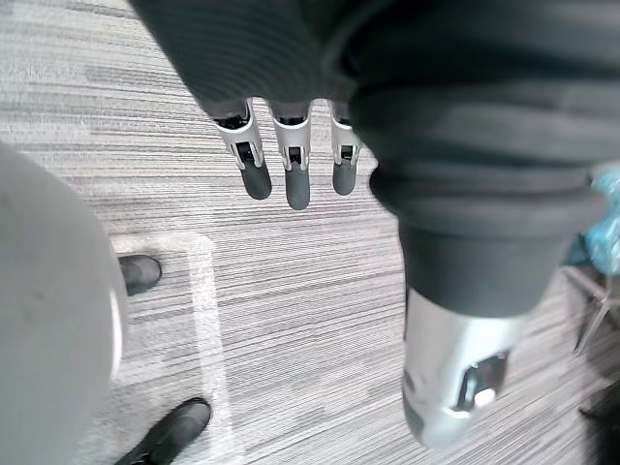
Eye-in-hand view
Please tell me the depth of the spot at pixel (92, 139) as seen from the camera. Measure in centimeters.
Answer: 45.7
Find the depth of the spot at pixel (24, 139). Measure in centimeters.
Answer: 42.0
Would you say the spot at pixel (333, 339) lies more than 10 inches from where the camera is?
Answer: yes
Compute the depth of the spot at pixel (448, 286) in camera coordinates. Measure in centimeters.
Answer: 5.6
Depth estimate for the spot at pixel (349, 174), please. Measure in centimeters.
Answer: 16.3
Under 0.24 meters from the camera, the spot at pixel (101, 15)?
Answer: no
